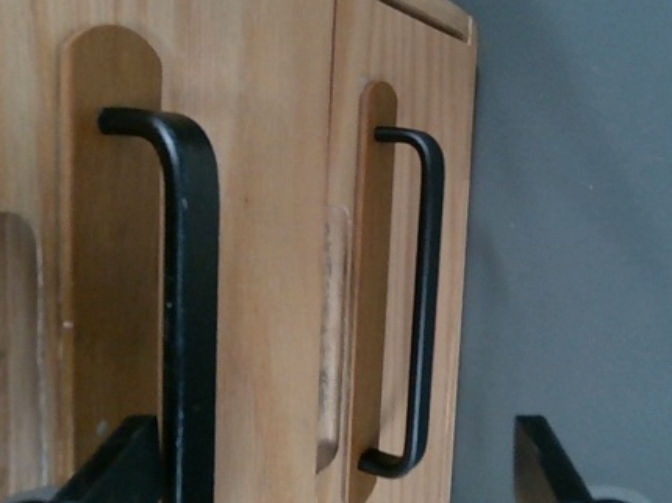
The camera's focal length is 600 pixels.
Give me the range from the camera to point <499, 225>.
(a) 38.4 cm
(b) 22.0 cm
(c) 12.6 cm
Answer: a
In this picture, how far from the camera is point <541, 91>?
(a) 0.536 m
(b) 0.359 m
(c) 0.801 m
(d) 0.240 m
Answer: b
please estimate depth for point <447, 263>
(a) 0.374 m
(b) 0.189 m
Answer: a
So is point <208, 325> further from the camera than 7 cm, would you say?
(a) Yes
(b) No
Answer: a
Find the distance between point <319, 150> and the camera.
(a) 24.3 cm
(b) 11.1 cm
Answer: a
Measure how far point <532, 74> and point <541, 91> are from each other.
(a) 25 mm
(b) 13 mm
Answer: b
